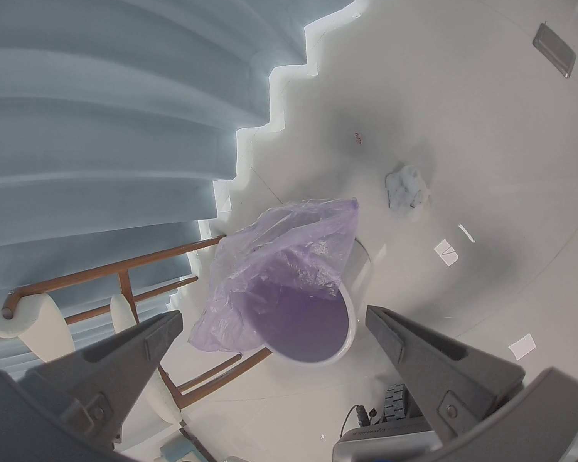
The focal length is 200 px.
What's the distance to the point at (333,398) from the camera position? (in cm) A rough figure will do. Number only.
52
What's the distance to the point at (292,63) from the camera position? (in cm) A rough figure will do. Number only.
45
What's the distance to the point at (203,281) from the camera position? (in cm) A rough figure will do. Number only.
88
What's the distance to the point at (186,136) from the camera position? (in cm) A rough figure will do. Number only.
45
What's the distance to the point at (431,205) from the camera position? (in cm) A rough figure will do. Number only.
38
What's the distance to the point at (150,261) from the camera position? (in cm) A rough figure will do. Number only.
52
